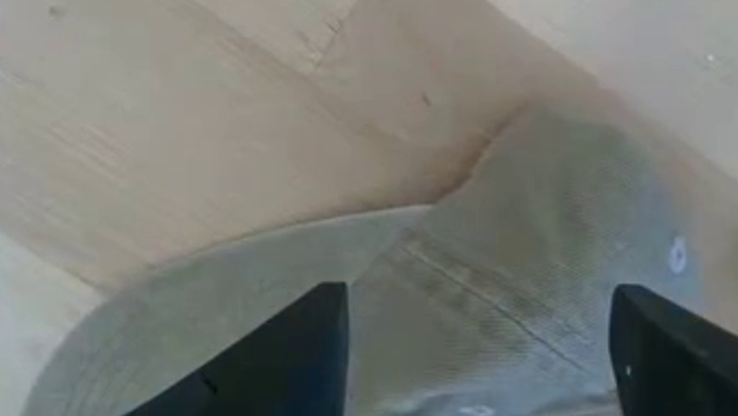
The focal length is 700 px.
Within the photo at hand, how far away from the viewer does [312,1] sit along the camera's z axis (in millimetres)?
203

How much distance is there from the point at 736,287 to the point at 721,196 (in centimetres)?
3.0

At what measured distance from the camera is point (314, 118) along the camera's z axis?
0.694 ft

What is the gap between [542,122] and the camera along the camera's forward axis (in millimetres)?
195

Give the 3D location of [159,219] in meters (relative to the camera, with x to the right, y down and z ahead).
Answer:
(-0.065, 0.004, 0.226)

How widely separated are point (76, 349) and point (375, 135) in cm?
12.0

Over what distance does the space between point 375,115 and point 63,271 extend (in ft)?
0.375

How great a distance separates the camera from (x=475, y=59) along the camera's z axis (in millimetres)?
202

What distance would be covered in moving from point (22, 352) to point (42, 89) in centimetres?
9.0

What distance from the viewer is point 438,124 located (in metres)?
0.208

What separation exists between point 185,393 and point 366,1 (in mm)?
153

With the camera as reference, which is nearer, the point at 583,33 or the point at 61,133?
the point at 583,33

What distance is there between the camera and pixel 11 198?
0.230m

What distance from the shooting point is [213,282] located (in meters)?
0.222

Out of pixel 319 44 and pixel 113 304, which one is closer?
pixel 319 44

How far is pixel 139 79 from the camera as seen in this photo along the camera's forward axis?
215 mm

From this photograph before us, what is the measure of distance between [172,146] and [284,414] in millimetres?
164

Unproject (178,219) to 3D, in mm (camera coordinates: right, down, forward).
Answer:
(-59, 4, 225)

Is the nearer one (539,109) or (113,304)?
(539,109)

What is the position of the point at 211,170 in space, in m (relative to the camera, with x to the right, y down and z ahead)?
(-0.048, -0.012, 0.220)

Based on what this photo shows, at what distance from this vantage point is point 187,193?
223 millimetres
